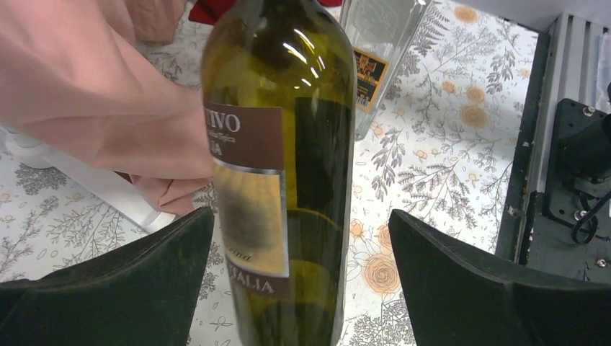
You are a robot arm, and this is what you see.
Prompt: How far off are the gripper fingertips from the wine bottle located at <279, 70>? Give it in cm. Format: JSON
Response: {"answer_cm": 6.7}

Prompt: How far off are the gripper fingertips from the pink garment located at <88, 97>? Give it in cm. Format: JSON
Response: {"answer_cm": 12.5}

